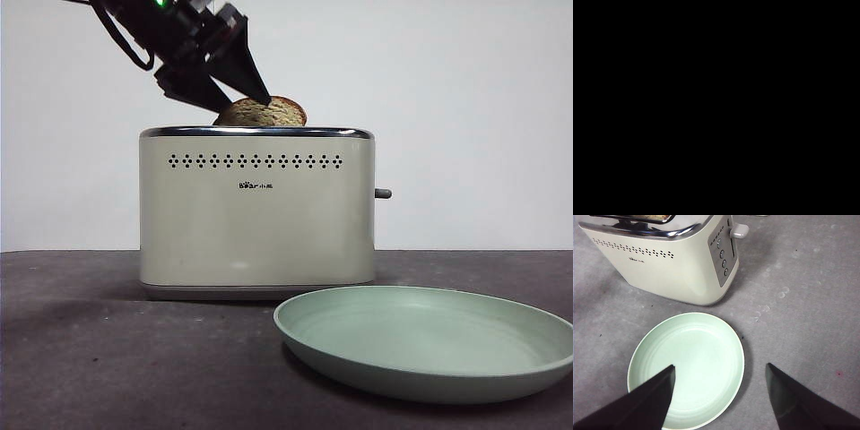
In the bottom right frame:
How far ahead of your fingertips is the plate located at <690, 363>, counting only the way the gripper faces (inches)? Answer in a sentence.
Ignoring sideways offset, the plate located at <690, 363> is ahead of the fingertips along the gripper's pointing direction by 8.1 inches.
how far left-right is the plate located at <690, 363> relative to the hand
(Unit: inches) Answer in a sentence.
The left-right offset of the plate located at <690, 363> with respect to the end effector is 2.1 inches to the left.
